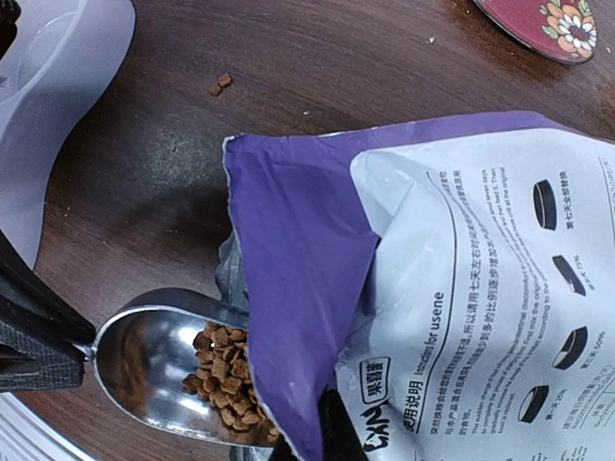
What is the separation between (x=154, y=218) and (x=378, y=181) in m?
0.15

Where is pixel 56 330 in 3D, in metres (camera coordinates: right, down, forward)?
(-0.092, 0.037, 0.088)

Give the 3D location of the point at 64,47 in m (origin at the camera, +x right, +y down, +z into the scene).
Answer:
(-0.166, -0.121, 0.151)

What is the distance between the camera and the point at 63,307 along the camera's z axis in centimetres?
9.0

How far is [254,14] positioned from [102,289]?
0.741 ft

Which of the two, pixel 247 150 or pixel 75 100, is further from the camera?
pixel 75 100

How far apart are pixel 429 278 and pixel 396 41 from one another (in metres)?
0.19

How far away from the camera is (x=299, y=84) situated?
200 millimetres

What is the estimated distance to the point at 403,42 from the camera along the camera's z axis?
20.2cm

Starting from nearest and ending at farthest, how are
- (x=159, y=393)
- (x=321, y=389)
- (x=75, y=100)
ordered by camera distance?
(x=321, y=389)
(x=159, y=393)
(x=75, y=100)

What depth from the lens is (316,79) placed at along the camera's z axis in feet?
0.66

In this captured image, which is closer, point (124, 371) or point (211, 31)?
point (124, 371)

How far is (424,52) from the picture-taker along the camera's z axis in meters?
0.20

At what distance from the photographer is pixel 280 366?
6.3cm

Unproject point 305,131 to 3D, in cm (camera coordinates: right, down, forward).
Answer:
(-0.4, -6.1, 19.8)

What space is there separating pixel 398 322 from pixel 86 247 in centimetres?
21.4

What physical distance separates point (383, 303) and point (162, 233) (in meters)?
0.16

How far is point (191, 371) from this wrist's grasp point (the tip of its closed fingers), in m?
0.06

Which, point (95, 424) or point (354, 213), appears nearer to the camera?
point (354, 213)

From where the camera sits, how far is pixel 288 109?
0.20m

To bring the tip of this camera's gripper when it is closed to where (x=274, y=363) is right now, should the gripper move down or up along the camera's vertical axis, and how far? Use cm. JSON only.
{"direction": "up", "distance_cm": 2.6}

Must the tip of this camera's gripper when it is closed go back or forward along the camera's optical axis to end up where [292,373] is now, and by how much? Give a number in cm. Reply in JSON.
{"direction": "back", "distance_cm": 2.9}

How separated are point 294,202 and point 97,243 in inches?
6.88

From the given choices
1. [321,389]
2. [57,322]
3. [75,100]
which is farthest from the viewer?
[75,100]

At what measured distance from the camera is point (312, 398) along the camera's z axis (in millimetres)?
61

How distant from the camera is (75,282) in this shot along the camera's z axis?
7.58 inches

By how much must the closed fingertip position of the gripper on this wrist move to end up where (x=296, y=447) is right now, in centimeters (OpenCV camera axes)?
(-0.5, -1.0, -3.5)
